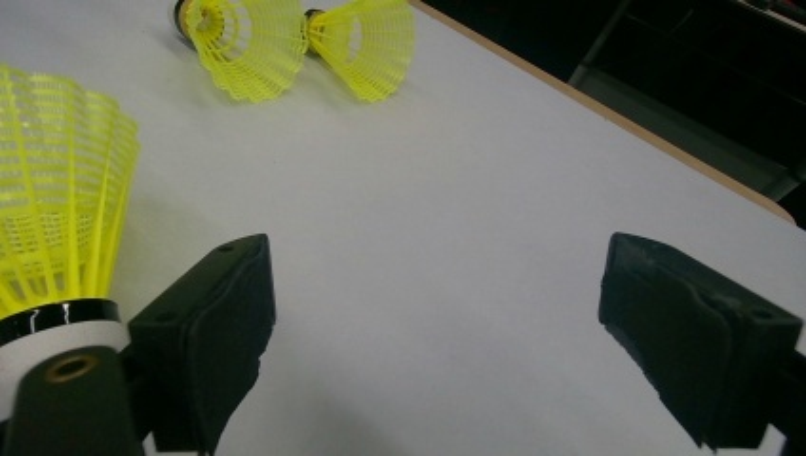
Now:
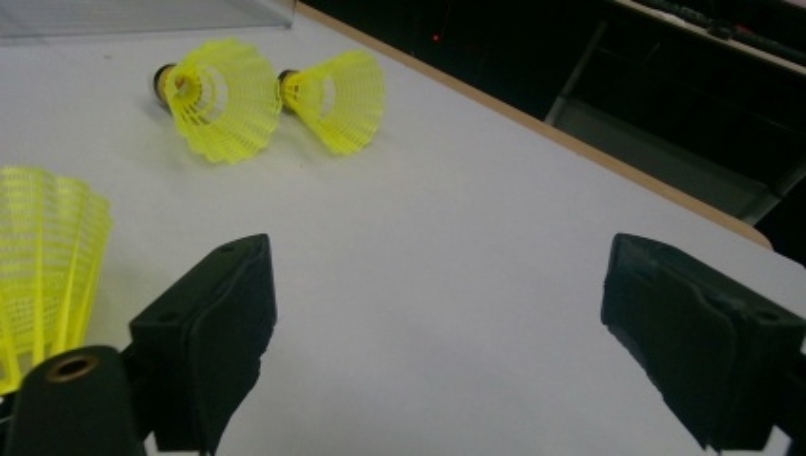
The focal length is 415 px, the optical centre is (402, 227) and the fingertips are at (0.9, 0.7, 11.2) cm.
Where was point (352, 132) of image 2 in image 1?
[378, 79]
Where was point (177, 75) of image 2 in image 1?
[199, 6]
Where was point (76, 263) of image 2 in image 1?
[108, 183]
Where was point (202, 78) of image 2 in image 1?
[224, 12]
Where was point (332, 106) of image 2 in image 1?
[358, 51]
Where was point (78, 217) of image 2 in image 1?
[109, 135]
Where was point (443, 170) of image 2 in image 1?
[469, 124]
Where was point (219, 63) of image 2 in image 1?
out of view
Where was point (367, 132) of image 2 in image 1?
[393, 80]
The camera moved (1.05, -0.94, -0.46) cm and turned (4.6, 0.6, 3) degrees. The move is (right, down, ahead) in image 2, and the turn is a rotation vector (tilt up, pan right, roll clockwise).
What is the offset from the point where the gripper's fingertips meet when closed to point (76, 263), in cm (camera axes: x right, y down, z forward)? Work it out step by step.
Same point in image 1: (108, 183)
Lens distortion: small
With the camera's turn undone = (108, 183) rotated by (-4.6, -0.6, -3) degrees = (102, 232)
Shift in y = 232 - 263 = -31 px
Pixels from centre = 232 - 227 = 5 px
Depth = (focal length * move down - pixels from centre * move ahead) / shift = (415 * (-0.94) - 5 * (-0.46)) / (-31) = (-390.1 - (-2.3)) / (-31) = -387.8 / (-31) = 12.5 cm
Right of the camera = (x - centre x) * depth / focal length = (76 - 402) * 12.5 / 415 = -9.8 cm
Down from the camera = (y - centre y) * depth / focal length = (263 - 227) * 12.5 / 415 = 1.1 cm
From the fingertips = (right, down, depth) - fingertips = (-9.8, 1.1, 12.5) - (0.9, 0.7, 11.2) = (-10.7, 0.4, 1.3) cm
Between the fingers? no
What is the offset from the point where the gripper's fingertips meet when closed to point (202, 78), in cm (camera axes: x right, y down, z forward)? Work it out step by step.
Same point in image 1: (224, 12)
Lens distortion: small, but there's too little parallax to triangulate reliably
Depth ~ 23.7 cm
Right of the camera = (x - centre x) * depth / focal length = (202 - 402) * 23.7 / 415 = -11.4 cm
Down from the camera = (y - centre y) * depth / focal length = (78 - 227) * 23.7 / 415 = -8.5 cm
From the fingertips = (right, down, depth) - fingertips = (-11.4, -8.5, 23.7) - (0.9, 0.7, 11.2) = (-12.3, -9.2, 12.5) cm
Between the fingers? no
